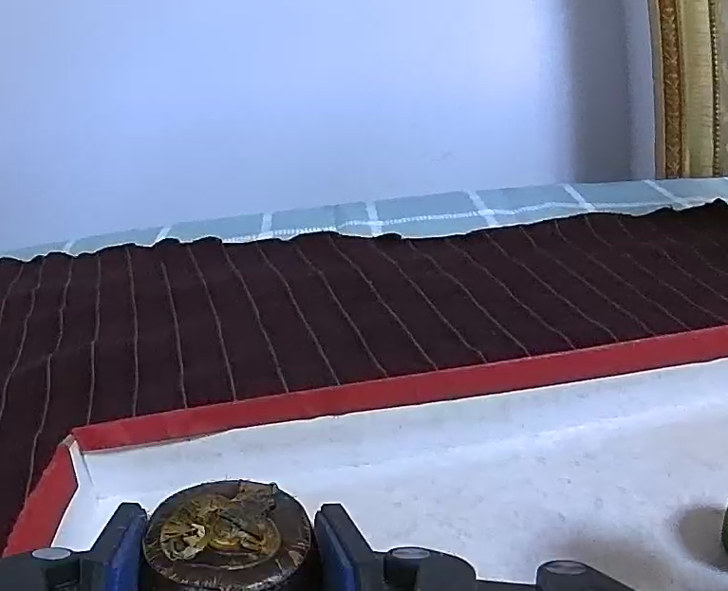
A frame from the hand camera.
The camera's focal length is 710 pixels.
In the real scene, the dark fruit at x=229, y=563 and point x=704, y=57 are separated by 740 mm, point to point.
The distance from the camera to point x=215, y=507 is 136 mm.
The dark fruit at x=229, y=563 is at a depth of 121 mm.
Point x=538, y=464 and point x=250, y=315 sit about 214 mm from each other.
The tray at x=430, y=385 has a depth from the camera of 273 mm.
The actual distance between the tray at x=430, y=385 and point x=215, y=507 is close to 148 mm.
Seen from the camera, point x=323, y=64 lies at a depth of 813 mm.
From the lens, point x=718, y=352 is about 290 mm away.
